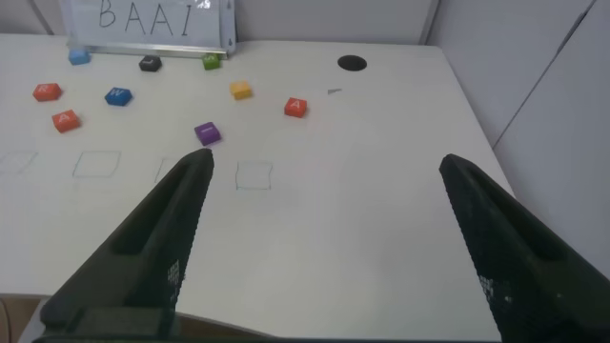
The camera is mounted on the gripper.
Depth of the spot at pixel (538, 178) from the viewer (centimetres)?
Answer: 41.2 cm
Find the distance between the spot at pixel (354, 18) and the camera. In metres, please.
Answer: 0.645 m
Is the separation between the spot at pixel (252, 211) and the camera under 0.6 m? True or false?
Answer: true
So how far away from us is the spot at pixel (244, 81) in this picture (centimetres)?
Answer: 55.0 cm
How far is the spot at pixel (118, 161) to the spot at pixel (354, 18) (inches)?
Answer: 20.6 in
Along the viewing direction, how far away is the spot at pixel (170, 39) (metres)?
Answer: 0.613 m
